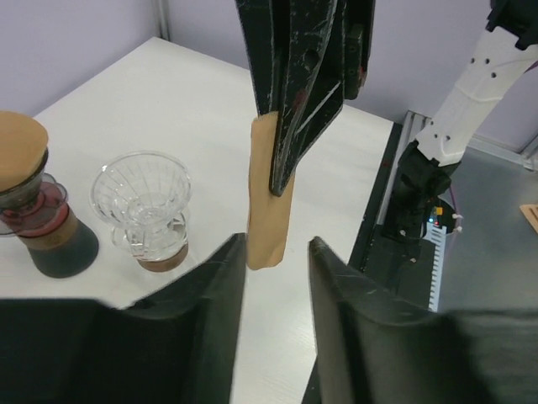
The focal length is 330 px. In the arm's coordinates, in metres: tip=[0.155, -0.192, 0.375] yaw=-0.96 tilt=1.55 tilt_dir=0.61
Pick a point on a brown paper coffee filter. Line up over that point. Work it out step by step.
Brown paper coffee filter: pixel (23, 136)
Spot straight below the gripper: (252, 389)
Offset right in the image ≈ -0.262 m
Offset up in the image ≈ 0.191 m
Image right, in the arm's axes = (cos(yaw), sin(yaw)) = (cos(-0.96), sin(-0.96)) = (0.574, -0.819)
Image up, in the arm's axes = (-sin(yaw), cos(yaw)) = (0.819, 0.574)
Move = offset right · image right + offset up · image up = -0.262 · (0.574, -0.819) + 0.191 · (0.819, 0.574) = (0.006, 0.324) m
Target = tip + move = (0.155, -0.192) + (0.006, 0.324) = (0.161, 0.132) m
Length of the move = √(0.006² + 0.324²) = 0.324 m
Lined up before the move (within 0.02 m)? 0.324 ≥ 0.02, so no
